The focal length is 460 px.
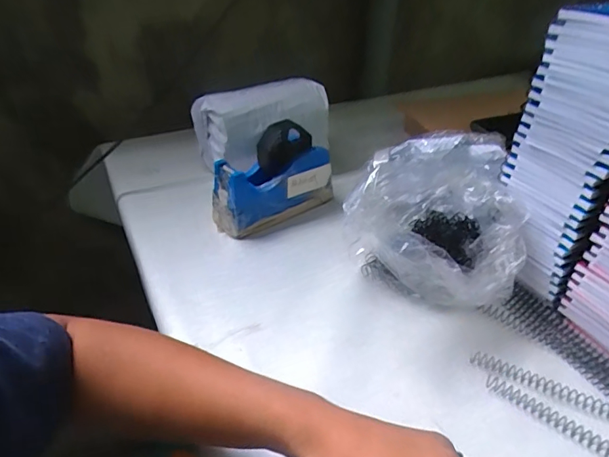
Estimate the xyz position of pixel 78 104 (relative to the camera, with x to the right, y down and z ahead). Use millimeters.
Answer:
(-400, -220, 817)

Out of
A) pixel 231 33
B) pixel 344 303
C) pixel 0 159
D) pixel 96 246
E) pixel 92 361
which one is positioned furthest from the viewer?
pixel 96 246

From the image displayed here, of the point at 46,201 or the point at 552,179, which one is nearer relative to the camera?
the point at 552,179

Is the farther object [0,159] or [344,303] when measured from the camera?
[0,159]

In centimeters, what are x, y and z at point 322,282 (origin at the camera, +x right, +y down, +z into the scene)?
(2.0, 6.1, 51.9)

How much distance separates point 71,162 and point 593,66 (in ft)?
2.633

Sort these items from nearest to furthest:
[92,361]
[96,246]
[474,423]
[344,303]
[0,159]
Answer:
1. [92,361]
2. [474,423]
3. [344,303]
4. [0,159]
5. [96,246]

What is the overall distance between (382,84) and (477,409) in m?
0.856

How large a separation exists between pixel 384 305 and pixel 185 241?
0.252 m

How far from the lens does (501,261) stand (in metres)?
0.475

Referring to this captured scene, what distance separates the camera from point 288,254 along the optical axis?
1.826 ft

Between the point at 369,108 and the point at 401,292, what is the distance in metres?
0.538

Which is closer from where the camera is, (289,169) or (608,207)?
(608,207)

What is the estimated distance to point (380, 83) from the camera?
1088 mm

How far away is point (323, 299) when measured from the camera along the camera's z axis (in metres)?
0.498

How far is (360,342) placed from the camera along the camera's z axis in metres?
0.453

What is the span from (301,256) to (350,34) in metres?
0.606

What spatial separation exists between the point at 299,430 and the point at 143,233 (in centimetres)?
38.8

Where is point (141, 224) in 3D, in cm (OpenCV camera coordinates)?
(-21.1, -0.5, 59.7)

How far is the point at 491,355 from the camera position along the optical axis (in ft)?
1.440

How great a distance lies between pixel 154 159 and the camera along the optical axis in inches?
28.09

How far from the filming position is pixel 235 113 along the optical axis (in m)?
0.630

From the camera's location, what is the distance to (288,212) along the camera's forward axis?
614 mm
